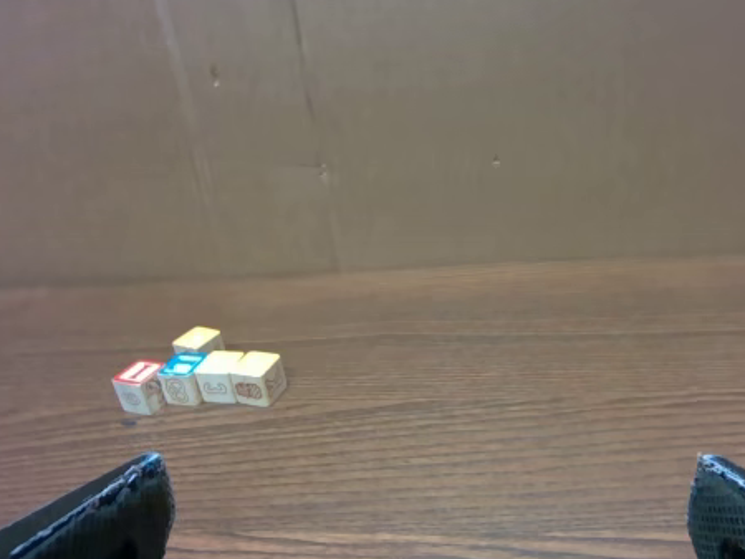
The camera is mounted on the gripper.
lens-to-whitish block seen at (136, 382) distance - 413 mm
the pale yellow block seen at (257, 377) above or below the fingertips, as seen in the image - above
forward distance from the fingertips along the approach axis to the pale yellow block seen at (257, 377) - 271 mm
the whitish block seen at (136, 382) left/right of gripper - left
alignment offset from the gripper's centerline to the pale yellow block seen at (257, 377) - 132 mm left, 162 mm down
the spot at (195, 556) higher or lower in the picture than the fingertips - lower
